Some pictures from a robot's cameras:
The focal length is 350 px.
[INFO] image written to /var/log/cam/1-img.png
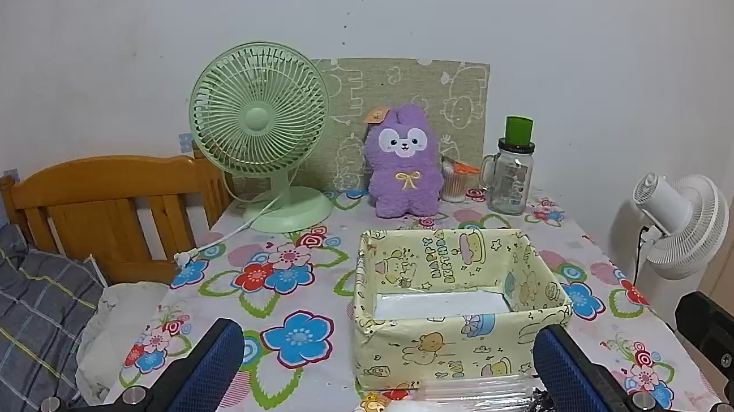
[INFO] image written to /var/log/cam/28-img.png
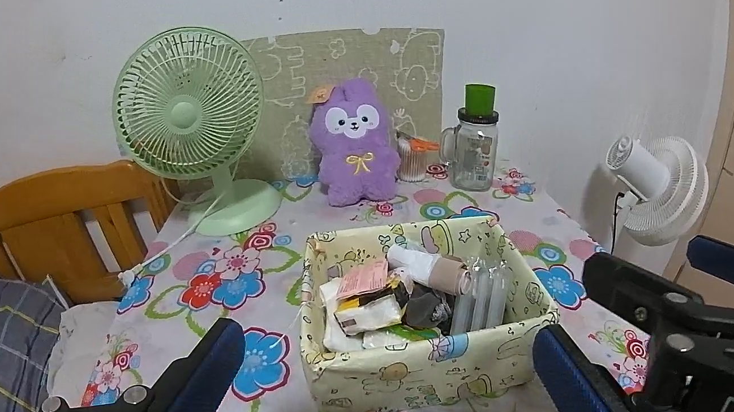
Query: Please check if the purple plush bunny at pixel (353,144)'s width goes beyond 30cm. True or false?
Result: False.
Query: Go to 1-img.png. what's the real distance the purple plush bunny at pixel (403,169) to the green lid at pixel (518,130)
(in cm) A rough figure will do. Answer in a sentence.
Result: A straight line from the purple plush bunny at pixel (403,169) to the green lid at pixel (518,130) would be 23cm long.
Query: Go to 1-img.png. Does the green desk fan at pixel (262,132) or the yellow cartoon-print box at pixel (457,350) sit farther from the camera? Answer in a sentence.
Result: Ranking the green desk fan at pixel (262,132) and the yellow cartoon-print box at pixel (457,350) by depth, the farther comes out as the green desk fan.
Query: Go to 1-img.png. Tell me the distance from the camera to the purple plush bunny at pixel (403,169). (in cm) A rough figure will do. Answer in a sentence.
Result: The camera sees the purple plush bunny at pixel (403,169) at a depth of 62cm.
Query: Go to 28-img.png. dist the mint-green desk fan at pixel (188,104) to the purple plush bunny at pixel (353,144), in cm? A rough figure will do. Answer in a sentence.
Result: The 3D distance between the mint-green desk fan at pixel (188,104) and the purple plush bunny at pixel (353,144) comes to 27cm.
